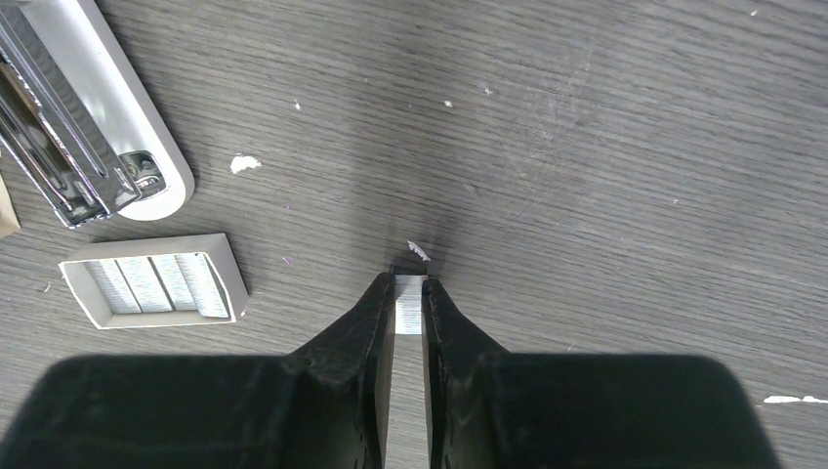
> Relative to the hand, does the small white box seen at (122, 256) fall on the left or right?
left
